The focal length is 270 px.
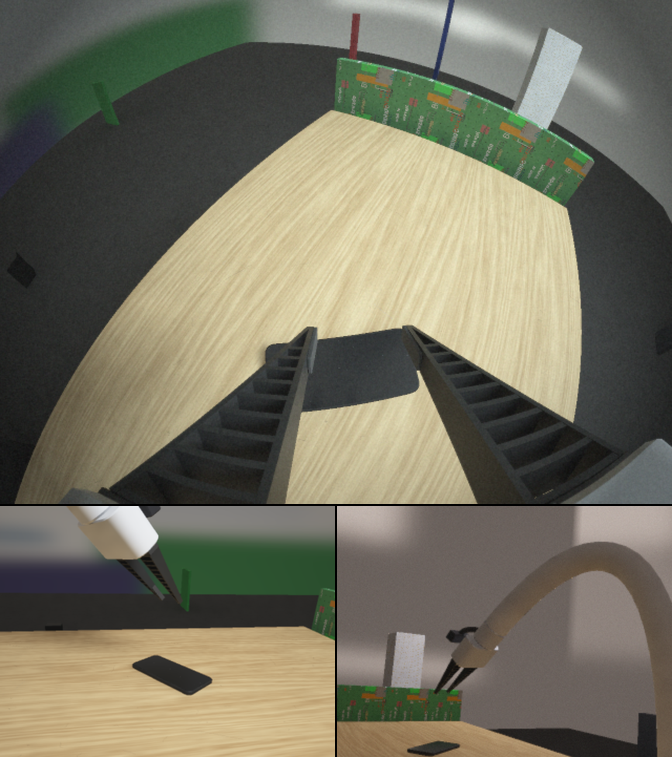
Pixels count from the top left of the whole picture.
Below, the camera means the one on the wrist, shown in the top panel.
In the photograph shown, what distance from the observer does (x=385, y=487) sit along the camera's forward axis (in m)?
0.173

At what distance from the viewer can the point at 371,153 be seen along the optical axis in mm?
452

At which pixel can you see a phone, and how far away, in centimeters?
(357, 370), 23.4 centimeters

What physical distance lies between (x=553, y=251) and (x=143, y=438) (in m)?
0.615

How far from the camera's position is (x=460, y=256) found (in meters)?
0.328

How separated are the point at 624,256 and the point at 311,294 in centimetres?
262.8

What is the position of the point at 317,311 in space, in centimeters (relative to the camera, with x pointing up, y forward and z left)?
(-6.2, 27.7, 1.9)

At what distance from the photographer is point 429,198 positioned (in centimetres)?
39.1

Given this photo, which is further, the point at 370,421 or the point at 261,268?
the point at 261,268

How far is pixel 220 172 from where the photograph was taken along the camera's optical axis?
1.481 metres

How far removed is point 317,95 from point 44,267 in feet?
8.655

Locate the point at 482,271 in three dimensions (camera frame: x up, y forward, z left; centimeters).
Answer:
(-2.6, 31.6, -19.2)

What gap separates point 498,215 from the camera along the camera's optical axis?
1.253ft

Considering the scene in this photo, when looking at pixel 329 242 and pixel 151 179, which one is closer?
pixel 329 242

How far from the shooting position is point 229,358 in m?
0.239

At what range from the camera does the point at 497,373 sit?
9.35 inches

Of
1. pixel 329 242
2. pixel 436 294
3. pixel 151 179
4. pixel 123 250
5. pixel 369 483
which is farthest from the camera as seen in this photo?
pixel 151 179

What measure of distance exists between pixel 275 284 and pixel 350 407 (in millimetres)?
154
